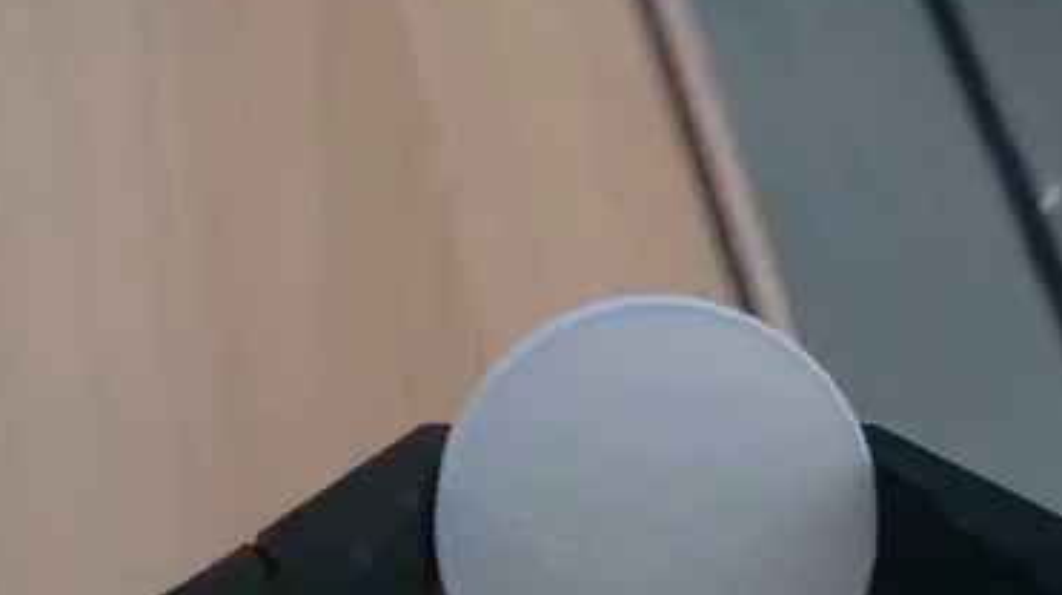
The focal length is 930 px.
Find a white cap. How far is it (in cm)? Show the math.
Position in the image: (656, 490)
Endpoints: (436, 519), (874, 519)
Span in pixels = 874 - 436 = 438 px
Real span ≈ 4.4 cm
Depth = focal length · real span / span in pixels = 930 · 4.4 / 438 = 9.3 cm
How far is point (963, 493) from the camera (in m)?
0.09
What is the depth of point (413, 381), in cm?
23.0
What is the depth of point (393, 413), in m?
0.23
